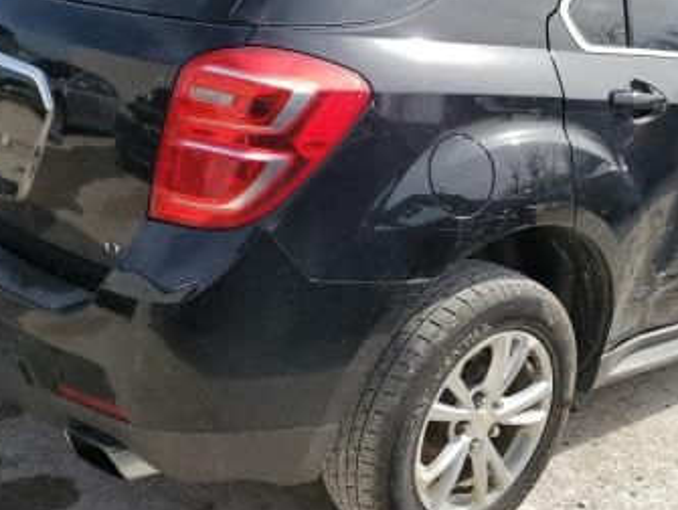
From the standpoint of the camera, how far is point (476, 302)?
2490 mm

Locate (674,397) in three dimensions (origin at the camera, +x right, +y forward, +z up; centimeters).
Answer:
(122, 383, -52)

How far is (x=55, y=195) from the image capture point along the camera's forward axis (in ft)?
7.86

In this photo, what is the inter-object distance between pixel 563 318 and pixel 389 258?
2.20ft

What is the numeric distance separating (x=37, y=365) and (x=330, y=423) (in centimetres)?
65

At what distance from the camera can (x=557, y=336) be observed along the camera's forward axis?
2.76 m

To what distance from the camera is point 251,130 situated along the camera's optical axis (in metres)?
2.15

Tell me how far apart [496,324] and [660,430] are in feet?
4.29

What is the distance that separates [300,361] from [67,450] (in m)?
1.20

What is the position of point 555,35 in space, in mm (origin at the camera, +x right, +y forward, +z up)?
(541, 2622, 550)

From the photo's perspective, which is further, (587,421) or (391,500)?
(587,421)

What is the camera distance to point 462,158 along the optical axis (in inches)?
93.5

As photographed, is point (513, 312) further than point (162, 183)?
Yes

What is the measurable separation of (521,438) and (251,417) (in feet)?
2.87

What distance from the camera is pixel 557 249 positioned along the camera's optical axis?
2.81m

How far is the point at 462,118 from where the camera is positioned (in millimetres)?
2378

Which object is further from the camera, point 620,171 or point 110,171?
point 620,171

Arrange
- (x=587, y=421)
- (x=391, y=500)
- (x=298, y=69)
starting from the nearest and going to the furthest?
(x=298, y=69)
(x=391, y=500)
(x=587, y=421)

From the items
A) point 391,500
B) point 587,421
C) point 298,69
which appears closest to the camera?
point 298,69

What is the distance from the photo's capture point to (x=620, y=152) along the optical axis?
274 centimetres

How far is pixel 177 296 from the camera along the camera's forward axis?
2.17 metres

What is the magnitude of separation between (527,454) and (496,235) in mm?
711

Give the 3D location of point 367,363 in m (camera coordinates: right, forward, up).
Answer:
(0.06, 2.39, -0.24)
